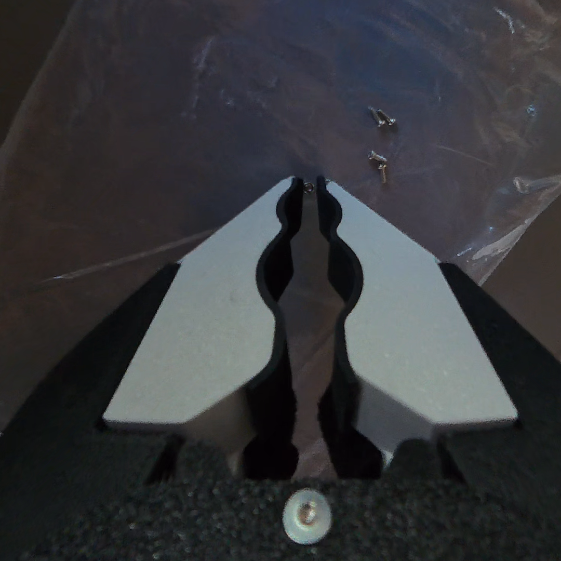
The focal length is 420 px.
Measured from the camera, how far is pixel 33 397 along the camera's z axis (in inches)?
2.93

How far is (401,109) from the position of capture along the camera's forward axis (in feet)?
0.47

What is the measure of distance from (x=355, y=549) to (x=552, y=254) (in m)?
0.17

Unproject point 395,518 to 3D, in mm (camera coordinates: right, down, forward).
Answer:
(14, 27, 52)

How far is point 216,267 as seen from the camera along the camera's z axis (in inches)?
3.81

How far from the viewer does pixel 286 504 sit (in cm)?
5.5

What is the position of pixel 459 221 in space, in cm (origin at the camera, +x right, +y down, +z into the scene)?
(7.2, -2.5, 16.1)

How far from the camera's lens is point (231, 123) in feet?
0.47

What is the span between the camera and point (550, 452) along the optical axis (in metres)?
0.06

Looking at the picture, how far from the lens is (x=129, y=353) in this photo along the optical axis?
7.9 cm

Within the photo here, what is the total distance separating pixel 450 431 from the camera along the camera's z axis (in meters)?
0.06

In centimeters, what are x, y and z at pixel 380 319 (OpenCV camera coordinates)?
(2.0, 0.7, 8.2)

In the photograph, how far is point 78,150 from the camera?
145 millimetres
